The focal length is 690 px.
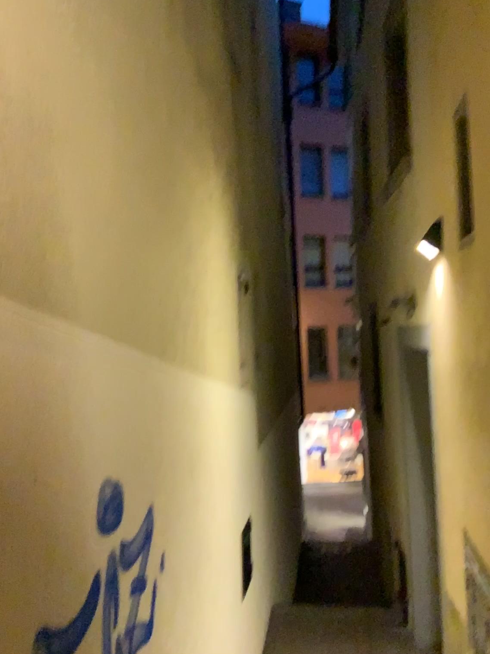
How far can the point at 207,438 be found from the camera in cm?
375

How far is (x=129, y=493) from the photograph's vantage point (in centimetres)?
236

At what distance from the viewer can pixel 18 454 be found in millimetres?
1512

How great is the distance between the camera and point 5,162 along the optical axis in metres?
1.51

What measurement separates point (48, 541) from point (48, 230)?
75 cm

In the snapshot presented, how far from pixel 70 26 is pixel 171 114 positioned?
3.99 feet

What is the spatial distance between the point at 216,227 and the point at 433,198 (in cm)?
142

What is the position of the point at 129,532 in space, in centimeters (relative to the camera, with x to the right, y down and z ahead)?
(-38, 67, 228)

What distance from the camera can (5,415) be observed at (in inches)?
57.5

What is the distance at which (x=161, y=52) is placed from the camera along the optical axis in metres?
2.98

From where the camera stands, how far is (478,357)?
3195 mm

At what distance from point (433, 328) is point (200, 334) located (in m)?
1.55

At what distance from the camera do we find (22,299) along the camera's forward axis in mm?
1567

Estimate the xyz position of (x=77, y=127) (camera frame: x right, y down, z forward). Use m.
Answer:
(-0.47, -0.56, 1.92)

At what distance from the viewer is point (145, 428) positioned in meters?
2.59

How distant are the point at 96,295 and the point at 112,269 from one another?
18 centimetres

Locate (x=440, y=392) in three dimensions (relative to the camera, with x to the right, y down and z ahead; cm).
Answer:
(103, 35, 365)

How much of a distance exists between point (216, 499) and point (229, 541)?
1.62 ft
